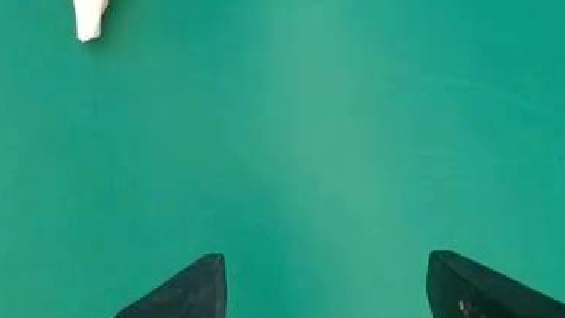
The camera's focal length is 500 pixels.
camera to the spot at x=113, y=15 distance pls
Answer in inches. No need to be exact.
about 12 inches

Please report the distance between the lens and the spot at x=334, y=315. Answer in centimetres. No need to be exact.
about 28 centimetres

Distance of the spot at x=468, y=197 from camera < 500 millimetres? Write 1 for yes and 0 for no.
1

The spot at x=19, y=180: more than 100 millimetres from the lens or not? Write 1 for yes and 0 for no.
1

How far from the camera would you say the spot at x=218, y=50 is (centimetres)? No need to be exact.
about 30 centimetres

